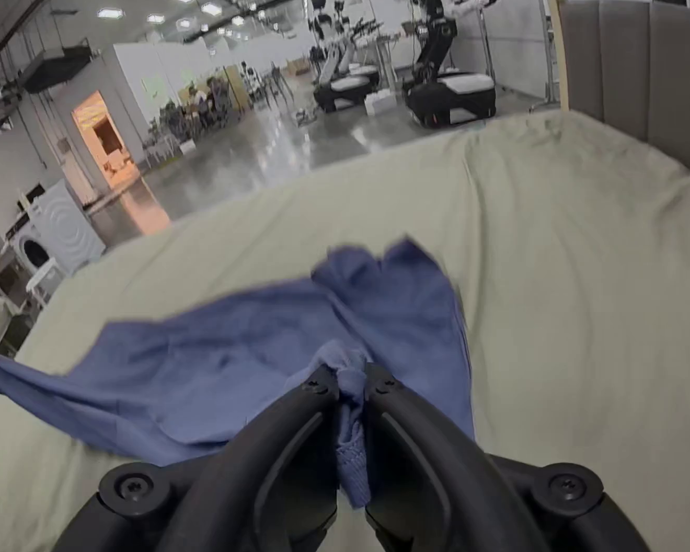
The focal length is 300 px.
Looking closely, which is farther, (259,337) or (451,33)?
(451,33)

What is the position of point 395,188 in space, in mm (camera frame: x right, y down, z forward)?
(102, -172, 568)

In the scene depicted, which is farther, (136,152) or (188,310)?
(136,152)

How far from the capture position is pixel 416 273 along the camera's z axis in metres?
0.36

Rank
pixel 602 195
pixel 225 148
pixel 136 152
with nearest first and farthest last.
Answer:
1. pixel 602 195
2. pixel 225 148
3. pixel 136 152

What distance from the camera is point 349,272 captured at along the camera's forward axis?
38.9cm

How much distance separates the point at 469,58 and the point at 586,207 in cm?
345.2

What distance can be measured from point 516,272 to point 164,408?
469mm

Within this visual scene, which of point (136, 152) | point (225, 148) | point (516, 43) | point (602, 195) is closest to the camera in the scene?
point (602, 195)

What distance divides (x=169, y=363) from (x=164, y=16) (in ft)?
28.59

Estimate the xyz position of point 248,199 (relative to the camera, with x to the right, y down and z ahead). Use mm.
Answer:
(-261, -202, 756)

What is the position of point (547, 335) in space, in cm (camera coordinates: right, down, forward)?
(20.6, 6.6, 25.8)

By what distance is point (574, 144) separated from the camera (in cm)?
49.5

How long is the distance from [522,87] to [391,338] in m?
2.88

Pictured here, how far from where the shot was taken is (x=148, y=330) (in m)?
0.45

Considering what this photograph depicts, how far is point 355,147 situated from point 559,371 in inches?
89.87

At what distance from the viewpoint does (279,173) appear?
2287 millimetres

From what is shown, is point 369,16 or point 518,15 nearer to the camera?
point 518,15

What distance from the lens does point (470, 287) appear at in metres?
0.34

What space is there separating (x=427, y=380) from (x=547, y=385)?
11.6 cm

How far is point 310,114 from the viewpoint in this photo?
3494mm

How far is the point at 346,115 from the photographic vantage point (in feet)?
10.21

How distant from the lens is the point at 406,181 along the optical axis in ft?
1.89
